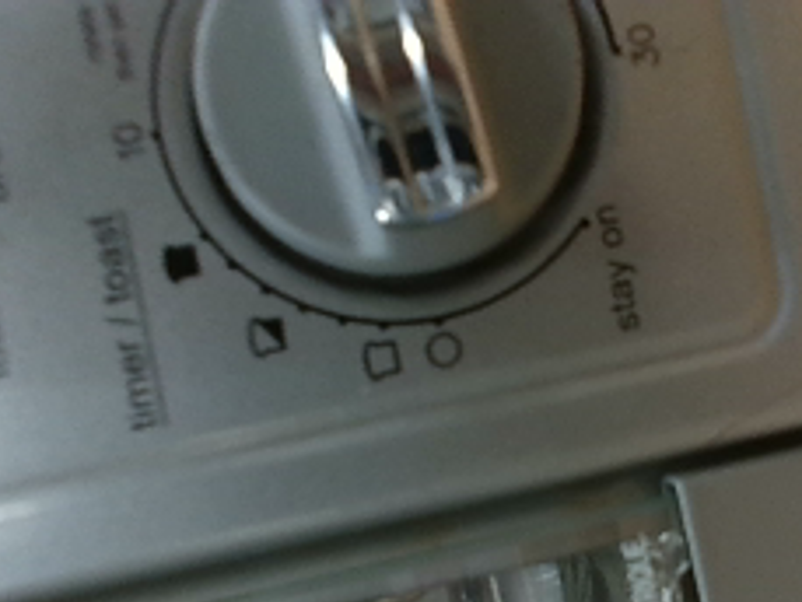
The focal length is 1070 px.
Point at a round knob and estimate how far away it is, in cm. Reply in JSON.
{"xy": [390, 134], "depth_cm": 8.6}
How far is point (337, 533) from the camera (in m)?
0.101
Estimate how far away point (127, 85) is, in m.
0.099
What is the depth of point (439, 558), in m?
0.104
